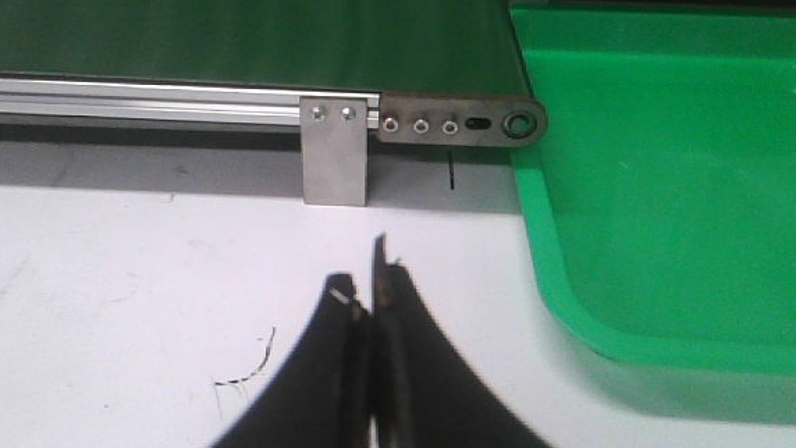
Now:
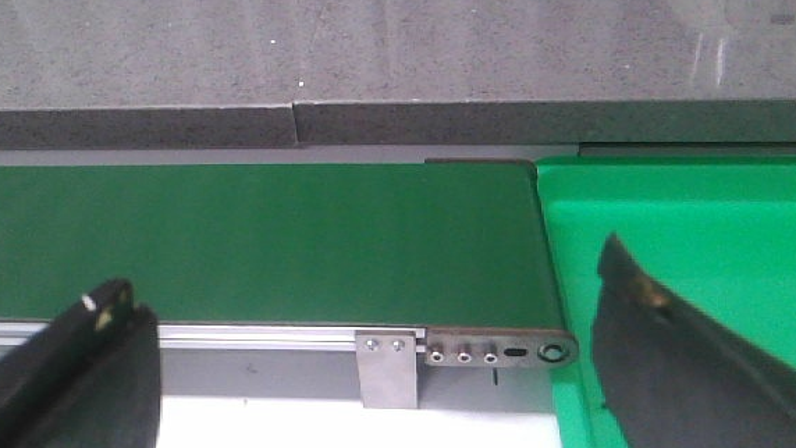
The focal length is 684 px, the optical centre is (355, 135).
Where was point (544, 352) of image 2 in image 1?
[510, 125]
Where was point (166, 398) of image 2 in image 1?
[80, 190]
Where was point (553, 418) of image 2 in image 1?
[513, 217]
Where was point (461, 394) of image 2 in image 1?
[414, 196]
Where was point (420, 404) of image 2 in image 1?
[369, 201]
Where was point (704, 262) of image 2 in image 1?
[678, 99]
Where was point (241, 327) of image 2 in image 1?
[169, 89]
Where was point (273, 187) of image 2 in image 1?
out of view
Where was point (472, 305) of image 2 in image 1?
[433, 79]
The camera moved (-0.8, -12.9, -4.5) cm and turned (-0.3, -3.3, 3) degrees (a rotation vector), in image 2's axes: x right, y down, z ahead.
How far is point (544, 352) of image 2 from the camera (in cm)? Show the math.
In image 1: (510, 125)
Lens distortion: small
Without the rotation = (510, 125) rotated by (0.3, 3.3, -3) degrees = (551, 112)
Disparity in y = 112 − 352 = -240 px
Pixels from centre = 112 − 135 = -23 px
Depth = (focal length × move down − pixels from centre × move ahead) / disparity = (684 × (-12.9) − (-23) × (-4.5)) / (-240) = (-8823.6 − 103.5) / (-240) = -8927.1 / (-240) = 37.2 cm
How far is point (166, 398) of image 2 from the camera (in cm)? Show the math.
In image 1: (80, 190)
Lens distortion: small
Without the rotation = (80, 190) rotated by (0.3, 3.3, -3) degrees = (128, 198)
Disparity in y = 198 − 398 = -200 px
Pixels from centre = 198 − 135 = 63 px
Depth = (focal length × move down − pixels from centre × move ahead) / disparity = (684 × (-12.9) − 63 × (-4.5)) / (-200) = (-8823.6 − (-283.5)) / (-200) = -8540.1 / (-200) = 42.7 cm
